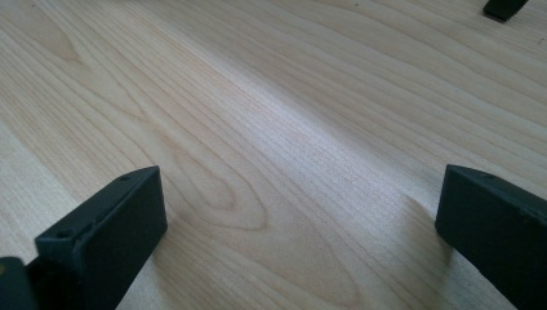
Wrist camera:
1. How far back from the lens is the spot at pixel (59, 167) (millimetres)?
It's roughly 107 mm from the lens.
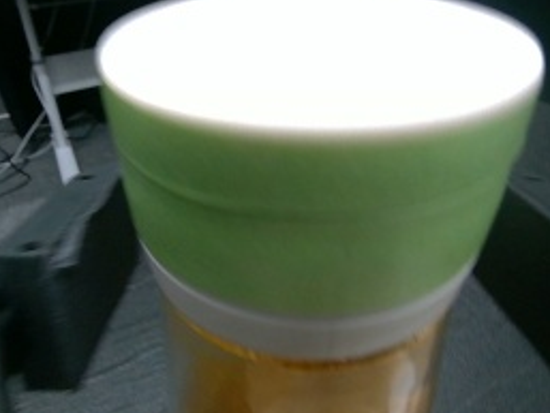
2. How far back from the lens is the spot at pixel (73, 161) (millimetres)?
It's roughly 1674 mm from the lens.
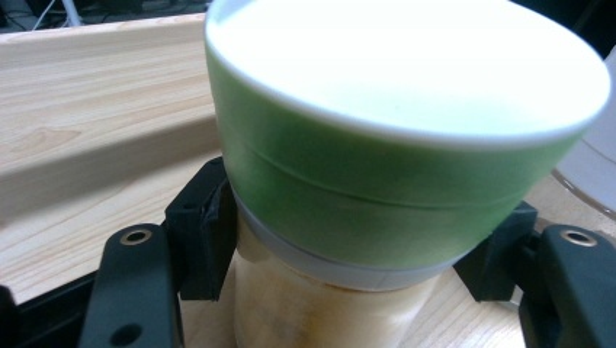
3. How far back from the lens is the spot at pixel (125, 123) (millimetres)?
It's roughly 182 mm from the lens.
